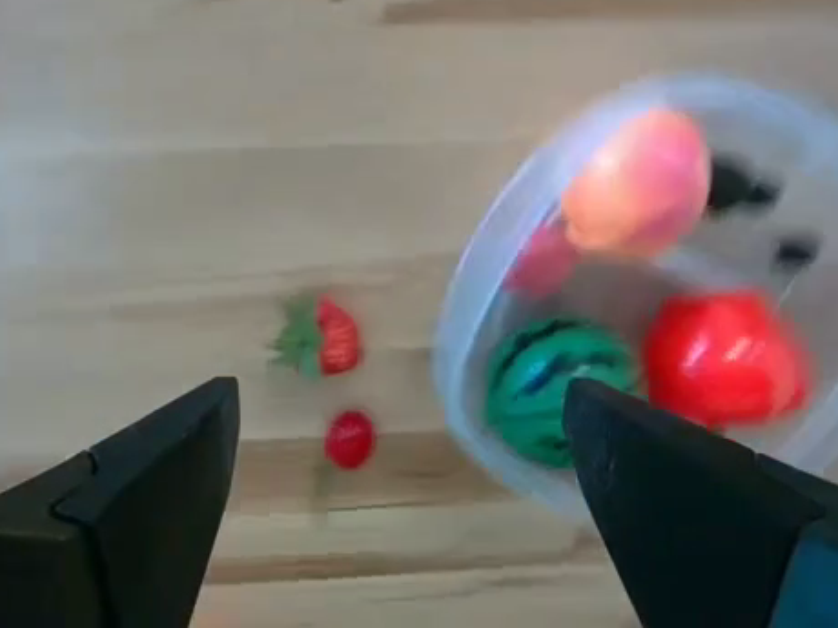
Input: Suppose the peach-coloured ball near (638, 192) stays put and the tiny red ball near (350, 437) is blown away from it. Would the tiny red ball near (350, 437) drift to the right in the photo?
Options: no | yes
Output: no
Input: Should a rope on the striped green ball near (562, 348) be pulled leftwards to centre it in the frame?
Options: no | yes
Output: yes
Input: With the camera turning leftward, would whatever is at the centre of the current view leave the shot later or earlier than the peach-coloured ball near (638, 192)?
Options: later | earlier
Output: later
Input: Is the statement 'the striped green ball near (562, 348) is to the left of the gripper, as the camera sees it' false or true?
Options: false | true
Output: false
